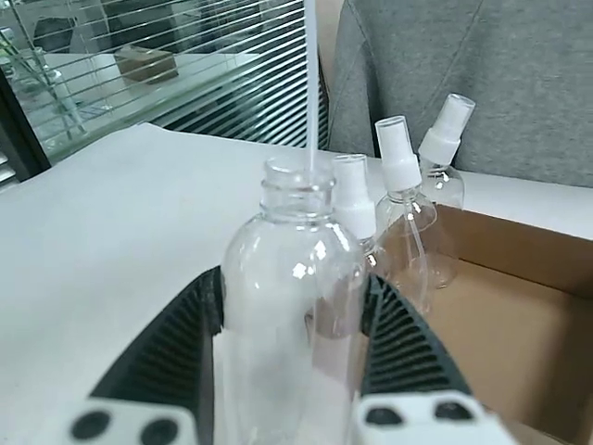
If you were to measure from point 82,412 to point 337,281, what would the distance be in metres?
0.07

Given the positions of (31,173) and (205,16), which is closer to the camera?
(31,173)

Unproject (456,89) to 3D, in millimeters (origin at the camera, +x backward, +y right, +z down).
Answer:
(-422, 152, -134)

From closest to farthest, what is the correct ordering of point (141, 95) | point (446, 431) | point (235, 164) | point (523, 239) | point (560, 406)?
point (446, 431), point (560, 406), point (523, 239), point (235, 164), point (141, 95)

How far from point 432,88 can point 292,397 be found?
1.280 ft

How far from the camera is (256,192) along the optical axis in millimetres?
521

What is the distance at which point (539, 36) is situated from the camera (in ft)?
1.15

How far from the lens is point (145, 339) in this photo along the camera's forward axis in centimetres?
9.4

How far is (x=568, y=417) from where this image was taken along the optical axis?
239mm

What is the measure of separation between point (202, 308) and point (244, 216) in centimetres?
37.2

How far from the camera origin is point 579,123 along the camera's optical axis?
0.37 meters

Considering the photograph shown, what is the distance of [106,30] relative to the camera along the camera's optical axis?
72.2 centimetres

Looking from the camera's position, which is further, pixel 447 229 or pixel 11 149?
pixel 11 149

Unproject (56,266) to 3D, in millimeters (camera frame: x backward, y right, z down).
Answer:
(-451, -269, 47)

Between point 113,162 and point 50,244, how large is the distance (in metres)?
0.23

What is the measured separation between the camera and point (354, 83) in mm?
497

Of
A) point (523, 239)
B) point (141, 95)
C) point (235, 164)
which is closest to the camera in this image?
point (523, 239)

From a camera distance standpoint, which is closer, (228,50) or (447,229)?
(447,229)

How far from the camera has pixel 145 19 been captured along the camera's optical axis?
0.78 meters

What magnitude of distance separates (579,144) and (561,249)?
0.14m

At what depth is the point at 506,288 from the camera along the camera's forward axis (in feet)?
1.06

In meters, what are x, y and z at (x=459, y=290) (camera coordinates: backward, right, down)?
(-0.330, 0.121, 0.053)

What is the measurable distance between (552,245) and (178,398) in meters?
0.29
